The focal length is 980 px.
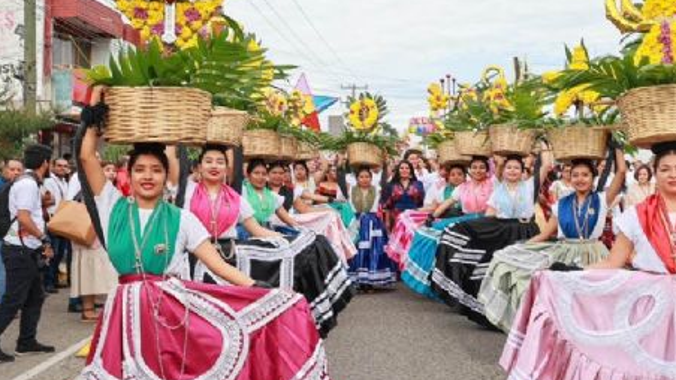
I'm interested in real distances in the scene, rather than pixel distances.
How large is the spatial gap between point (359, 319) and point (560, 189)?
330 cm

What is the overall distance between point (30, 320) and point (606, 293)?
6.03 m

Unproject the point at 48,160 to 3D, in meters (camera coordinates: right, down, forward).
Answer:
(-2.94, -0.29, 10.26)

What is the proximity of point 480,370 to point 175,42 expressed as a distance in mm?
3565

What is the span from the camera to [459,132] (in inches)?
480

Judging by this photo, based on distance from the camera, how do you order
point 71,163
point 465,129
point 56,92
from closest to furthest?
point 465,129
point 71,163
point 56,92

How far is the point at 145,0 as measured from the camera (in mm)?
6992

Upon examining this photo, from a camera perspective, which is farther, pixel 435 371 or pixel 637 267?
pixel 435 371

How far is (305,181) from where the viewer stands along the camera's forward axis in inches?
565

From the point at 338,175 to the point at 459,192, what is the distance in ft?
10.6

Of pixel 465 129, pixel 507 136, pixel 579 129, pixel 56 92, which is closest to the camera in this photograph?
pixel 579 129

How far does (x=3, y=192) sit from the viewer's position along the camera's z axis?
9790 mm

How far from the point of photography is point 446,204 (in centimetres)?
1272

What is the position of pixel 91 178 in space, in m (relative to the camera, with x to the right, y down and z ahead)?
(-1.21, -0.05, 4.96)

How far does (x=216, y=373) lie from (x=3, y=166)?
9053mm

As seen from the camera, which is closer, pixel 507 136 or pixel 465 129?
pixel 507 136

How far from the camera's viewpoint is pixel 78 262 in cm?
1164

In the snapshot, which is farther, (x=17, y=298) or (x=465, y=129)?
(x=465, y=129)

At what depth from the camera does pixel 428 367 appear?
8148 millimetres

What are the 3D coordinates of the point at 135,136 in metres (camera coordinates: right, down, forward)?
(-0.98, -0.26, 4.87)

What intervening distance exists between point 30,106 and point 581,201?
11033 millimetres

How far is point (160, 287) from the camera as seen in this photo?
4812 mm

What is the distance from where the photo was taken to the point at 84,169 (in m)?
4.95
